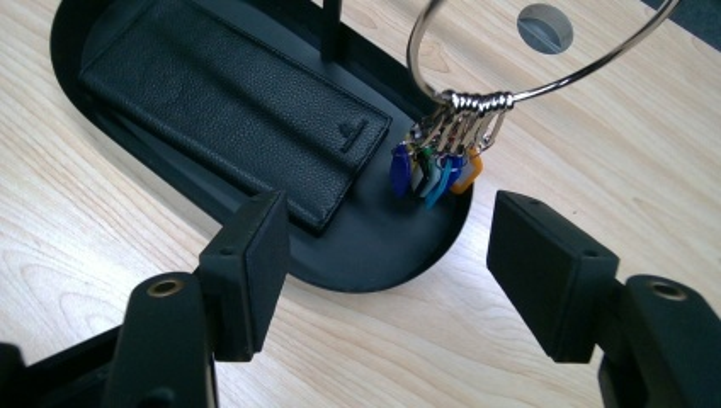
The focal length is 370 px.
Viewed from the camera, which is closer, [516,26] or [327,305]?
[327,305]

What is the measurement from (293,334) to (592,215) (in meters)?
0.232

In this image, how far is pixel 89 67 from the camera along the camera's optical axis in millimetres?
237

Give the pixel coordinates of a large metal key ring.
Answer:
(555, 85)

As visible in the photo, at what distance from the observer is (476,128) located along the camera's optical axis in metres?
0.180

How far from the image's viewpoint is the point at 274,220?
0.090 meters

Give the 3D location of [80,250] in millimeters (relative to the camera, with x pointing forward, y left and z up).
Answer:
(230, 175, -30)

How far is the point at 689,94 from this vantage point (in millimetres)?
310

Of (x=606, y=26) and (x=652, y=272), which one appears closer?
(x=652, y=272)

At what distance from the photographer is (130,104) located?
23.5 cm

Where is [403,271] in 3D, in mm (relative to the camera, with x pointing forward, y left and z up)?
(248, -29, -45)

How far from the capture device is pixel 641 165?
0.948ft

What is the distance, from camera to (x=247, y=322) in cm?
7.3

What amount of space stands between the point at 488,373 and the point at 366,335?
8.4 centimetres

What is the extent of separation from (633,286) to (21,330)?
11.70 inches

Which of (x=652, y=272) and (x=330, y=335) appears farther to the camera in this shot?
(x=652, y=272)

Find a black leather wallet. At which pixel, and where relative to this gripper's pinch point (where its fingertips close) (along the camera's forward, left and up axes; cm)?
(230,106), offset (12.9, 9.4, 7.1)

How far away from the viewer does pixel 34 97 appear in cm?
24.9

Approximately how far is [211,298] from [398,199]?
196 millimetres
